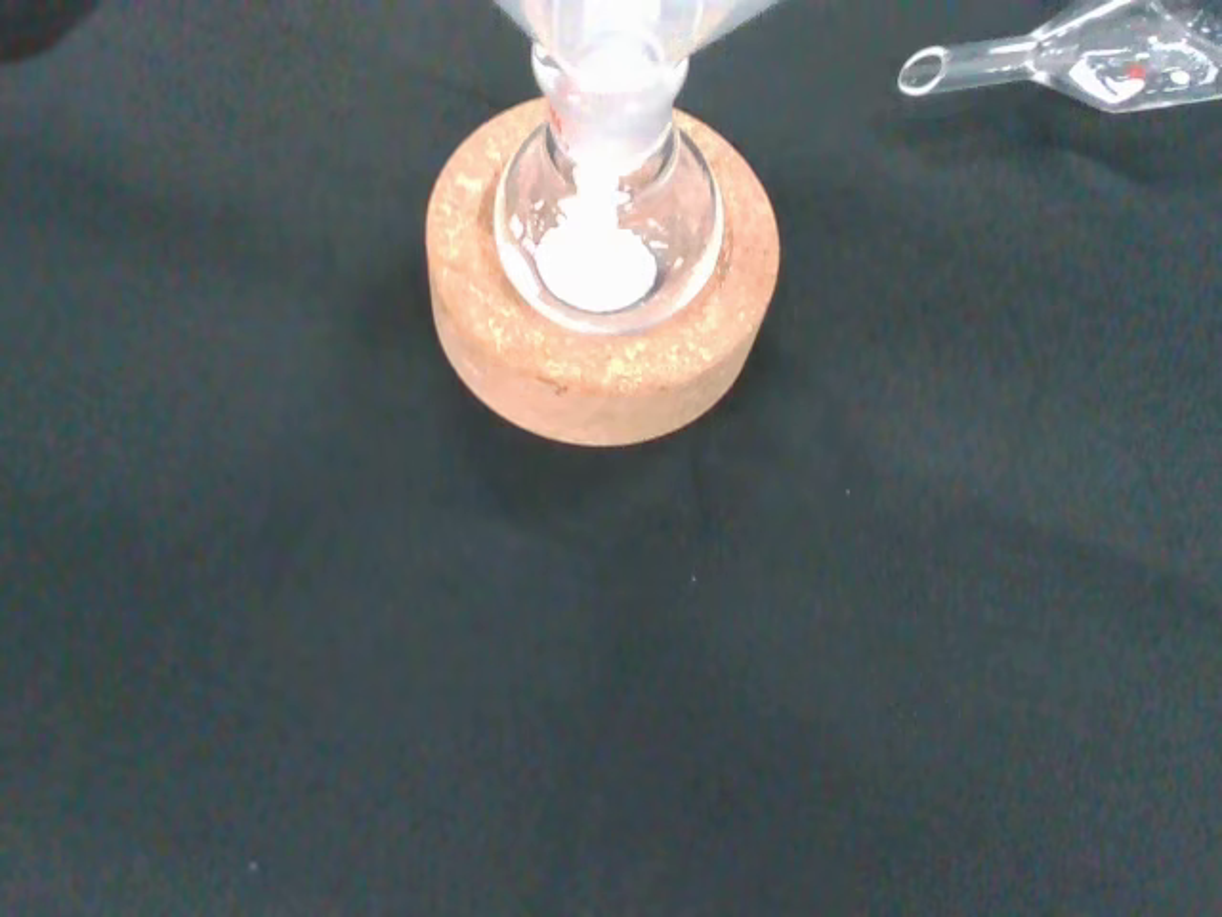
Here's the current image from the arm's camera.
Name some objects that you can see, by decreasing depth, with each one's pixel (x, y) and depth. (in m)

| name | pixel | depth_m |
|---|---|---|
| clear glass funnel | [1110, 56] | 0.312 |
| white powder | [585, 260] | 0.246 |
| round cork stand | [550, 381] | 0.242 |
| clear glass funnel | [608, 218] | 0.239 |

